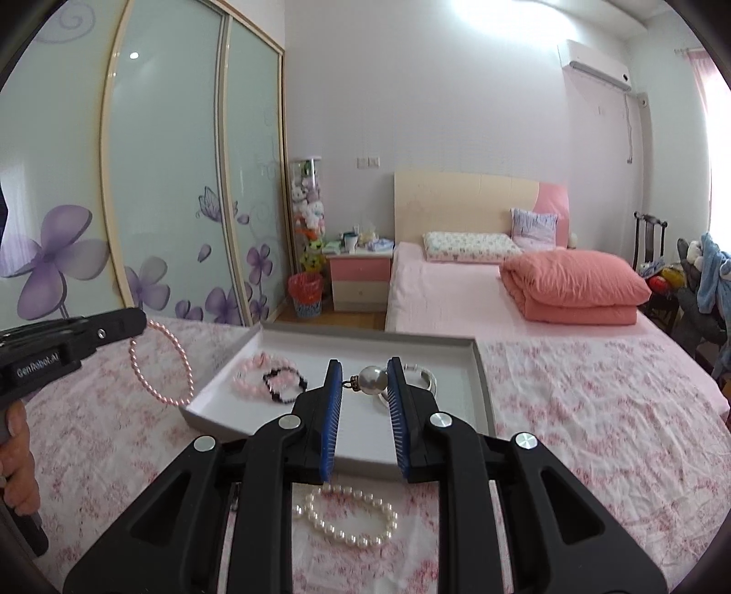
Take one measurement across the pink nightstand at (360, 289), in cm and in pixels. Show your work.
Physical span ~ 47.0 cm
Endpoints: (360, 249), (360, 311)
Span in pixels = 311 - 249 = 62 px
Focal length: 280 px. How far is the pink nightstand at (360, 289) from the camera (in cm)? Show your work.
Depth = focal length * physical span / span in pixels = 280 * 47.0 / 62 = 212.3 cm
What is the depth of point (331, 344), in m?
0.410
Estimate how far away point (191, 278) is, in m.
1.214
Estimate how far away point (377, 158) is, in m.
2.035
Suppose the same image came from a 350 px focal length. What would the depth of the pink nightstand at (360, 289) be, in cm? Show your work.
Depth = focal length * physical span / span in pixels = 350 * 47.0 / 62 = 265.3 cm
